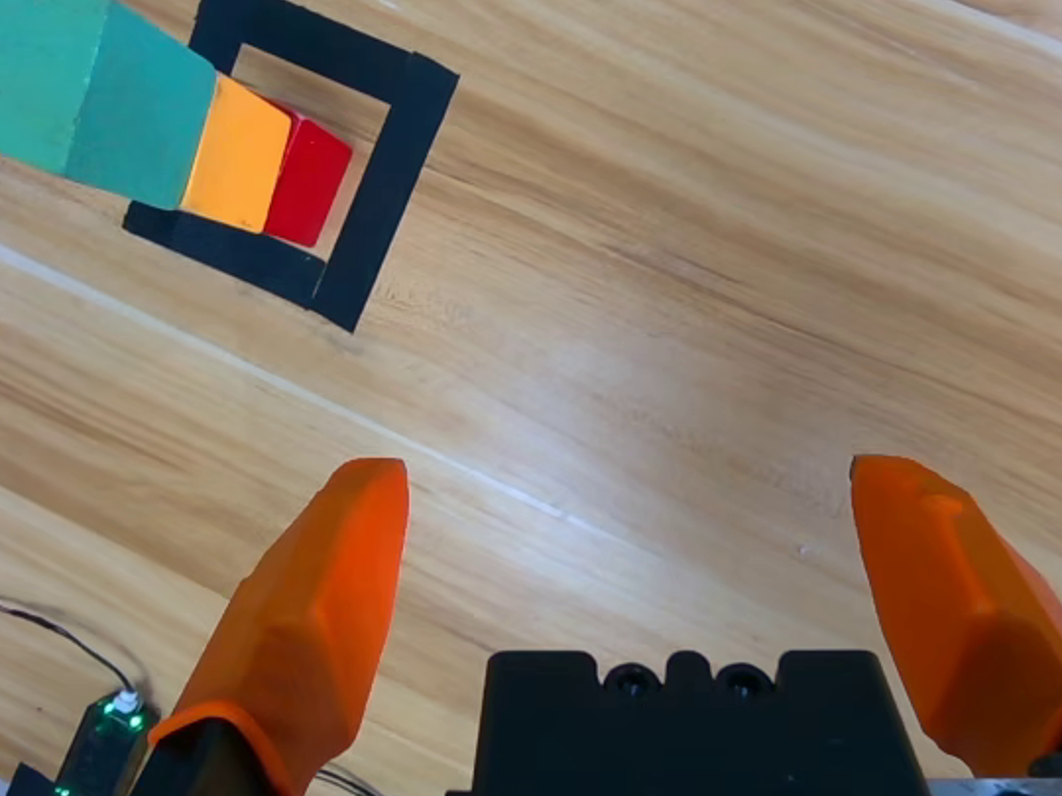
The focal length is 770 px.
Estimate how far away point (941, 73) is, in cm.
26.1
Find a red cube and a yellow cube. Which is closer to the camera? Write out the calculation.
Red cube: pixel (317, 158), depth: about 26.5 cm
Yellow cube: pixel (235, 173), depth: about 22.6 cm
Comparison: 22.6 < 26.5
Closer: yellow cube
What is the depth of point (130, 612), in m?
0.313
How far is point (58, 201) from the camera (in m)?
0.299
